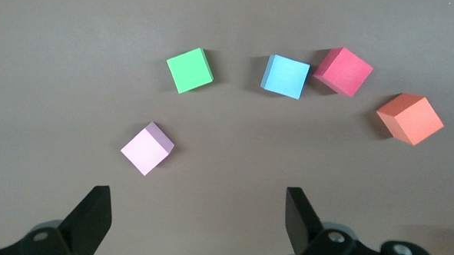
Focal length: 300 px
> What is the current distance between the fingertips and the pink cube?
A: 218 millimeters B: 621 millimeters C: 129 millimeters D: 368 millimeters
D
